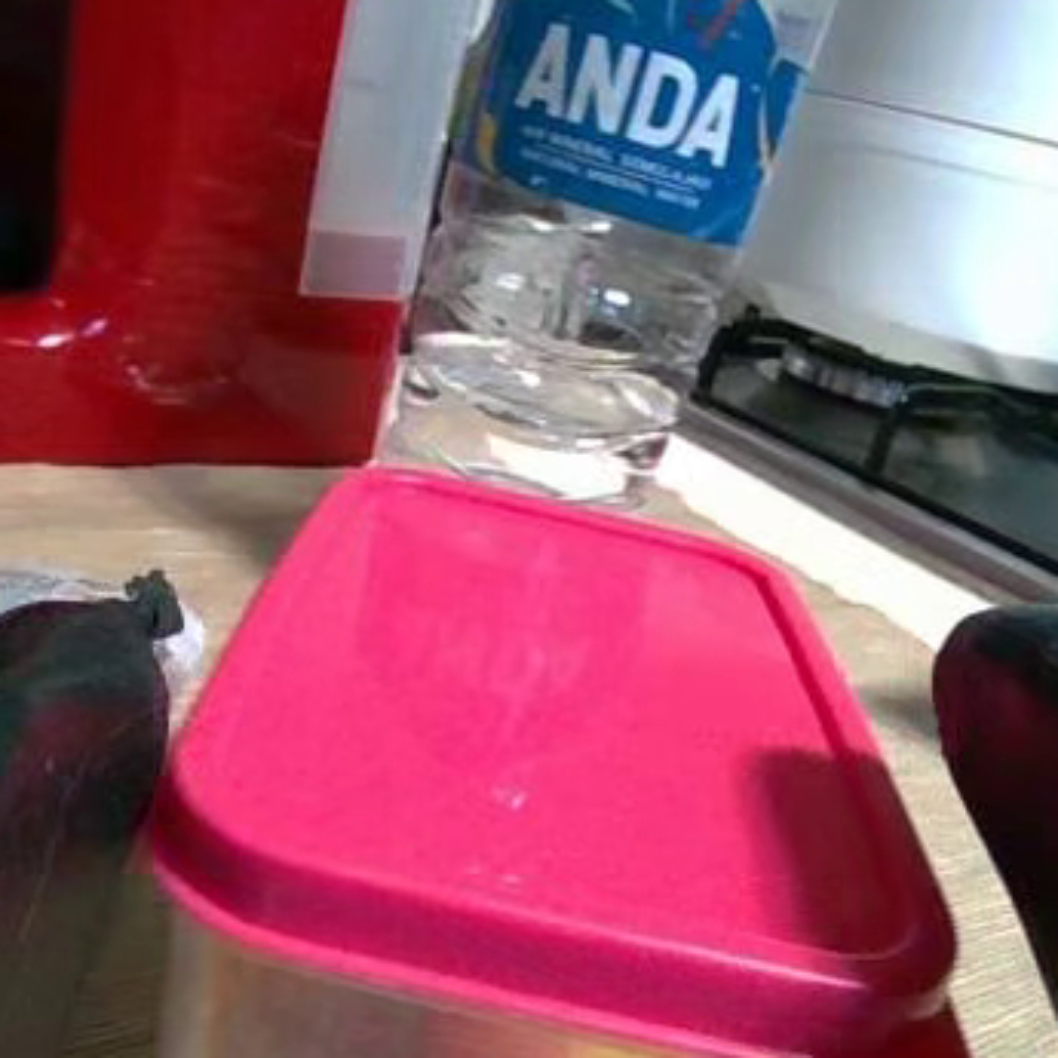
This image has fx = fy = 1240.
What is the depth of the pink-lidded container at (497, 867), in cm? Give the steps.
Physical size ≈ 5.5 cm
Opposite edges: (157, 867), (927, 867)
Size in the image = 927 − 157 = 770 px
Distance from the camera = focal length × physical size ÷ size in the image = 1240 × 5.5 ÷ 770 = 8.9 cm
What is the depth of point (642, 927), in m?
0.08
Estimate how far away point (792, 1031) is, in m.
0.08
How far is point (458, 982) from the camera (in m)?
0.08
